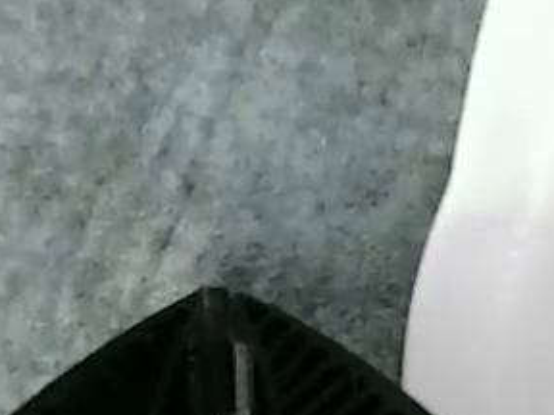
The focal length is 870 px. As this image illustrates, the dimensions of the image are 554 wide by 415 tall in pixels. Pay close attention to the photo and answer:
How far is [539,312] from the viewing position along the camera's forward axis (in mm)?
123

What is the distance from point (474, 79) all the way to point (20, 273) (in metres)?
0.070

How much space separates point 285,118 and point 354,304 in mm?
29

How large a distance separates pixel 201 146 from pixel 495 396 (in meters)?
0.054

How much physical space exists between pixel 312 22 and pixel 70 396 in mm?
57

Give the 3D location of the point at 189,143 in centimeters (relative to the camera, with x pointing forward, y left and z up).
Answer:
(12.1, 1.2, 0.9)

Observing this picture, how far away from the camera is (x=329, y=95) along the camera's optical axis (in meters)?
0.119

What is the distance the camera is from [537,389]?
126 mm

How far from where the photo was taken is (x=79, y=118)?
12.1cm

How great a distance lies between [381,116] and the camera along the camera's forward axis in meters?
0.119

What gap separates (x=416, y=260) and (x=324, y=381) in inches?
1.04

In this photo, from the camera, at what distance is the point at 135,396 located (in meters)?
0.103

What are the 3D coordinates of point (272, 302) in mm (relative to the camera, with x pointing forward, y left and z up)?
(126, 1, -14)

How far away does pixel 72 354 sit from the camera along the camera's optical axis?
0.425 feet

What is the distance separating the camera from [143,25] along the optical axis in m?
0.117

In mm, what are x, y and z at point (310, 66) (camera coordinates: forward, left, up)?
(118, -5, 19)

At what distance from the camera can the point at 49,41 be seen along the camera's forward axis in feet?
0.389

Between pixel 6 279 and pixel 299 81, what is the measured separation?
0.051 m
